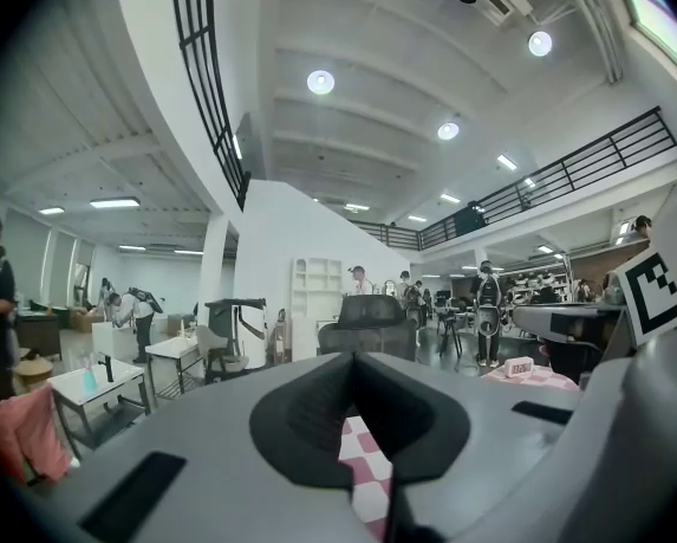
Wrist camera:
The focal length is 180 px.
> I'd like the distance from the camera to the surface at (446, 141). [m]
4.90
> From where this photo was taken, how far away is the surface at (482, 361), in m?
2.38
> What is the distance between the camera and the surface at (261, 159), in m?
4.79
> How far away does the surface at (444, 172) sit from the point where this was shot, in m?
6.30
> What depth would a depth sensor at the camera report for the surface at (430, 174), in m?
6.66
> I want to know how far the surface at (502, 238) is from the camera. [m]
3.61
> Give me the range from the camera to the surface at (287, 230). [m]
3.75
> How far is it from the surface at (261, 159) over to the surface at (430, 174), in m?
6.75
